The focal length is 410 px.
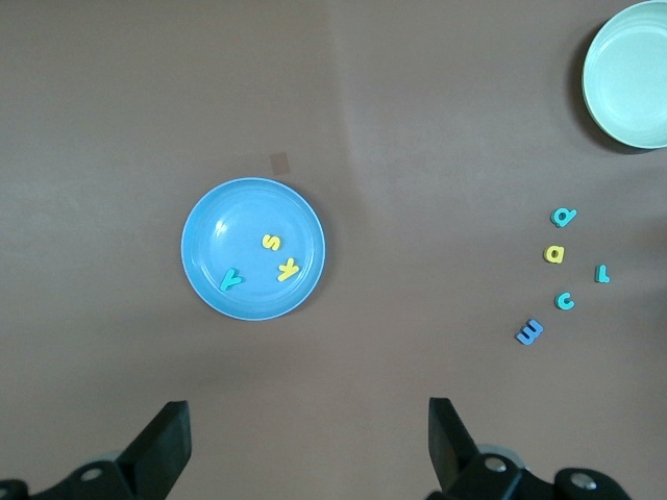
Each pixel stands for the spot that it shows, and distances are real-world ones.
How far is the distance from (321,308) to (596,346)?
417 millimetres

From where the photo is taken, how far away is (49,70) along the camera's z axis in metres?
0.552

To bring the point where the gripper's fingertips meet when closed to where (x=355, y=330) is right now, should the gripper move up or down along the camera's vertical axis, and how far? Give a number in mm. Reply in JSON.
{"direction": "down", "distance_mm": 49}

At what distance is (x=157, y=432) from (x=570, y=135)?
639 mm

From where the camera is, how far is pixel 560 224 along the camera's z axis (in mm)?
578

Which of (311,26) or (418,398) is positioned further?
(418,398)

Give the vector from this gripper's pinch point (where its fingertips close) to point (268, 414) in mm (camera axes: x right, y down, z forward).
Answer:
(-91, 175, 435)

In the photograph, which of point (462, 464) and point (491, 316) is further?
point (491, 316)

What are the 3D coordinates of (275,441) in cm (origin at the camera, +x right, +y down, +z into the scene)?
(-9.2, 28.0, 60.3)

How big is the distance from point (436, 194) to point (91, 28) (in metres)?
0.529

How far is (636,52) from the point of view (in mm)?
561

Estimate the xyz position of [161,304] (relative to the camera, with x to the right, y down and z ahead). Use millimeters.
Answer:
(-254, 73, 582)

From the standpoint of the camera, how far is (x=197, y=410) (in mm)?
596

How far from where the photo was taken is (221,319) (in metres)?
0.586

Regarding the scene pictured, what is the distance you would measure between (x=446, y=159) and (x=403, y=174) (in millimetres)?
65

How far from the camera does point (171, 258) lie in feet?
1.894

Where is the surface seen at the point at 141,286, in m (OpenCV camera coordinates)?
(-0.282, 0.047, 0.579)

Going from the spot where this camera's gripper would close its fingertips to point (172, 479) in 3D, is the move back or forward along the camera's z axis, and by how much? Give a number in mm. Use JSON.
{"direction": "back", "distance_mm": 29}

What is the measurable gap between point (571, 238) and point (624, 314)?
143mm

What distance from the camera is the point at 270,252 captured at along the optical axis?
575mm

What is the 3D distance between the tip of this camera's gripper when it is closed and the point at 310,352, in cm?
43.7

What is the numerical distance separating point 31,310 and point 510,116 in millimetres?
742

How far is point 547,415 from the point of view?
0.609 metres

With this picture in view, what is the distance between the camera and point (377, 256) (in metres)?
0.584

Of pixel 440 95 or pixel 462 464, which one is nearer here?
pixel 462 464
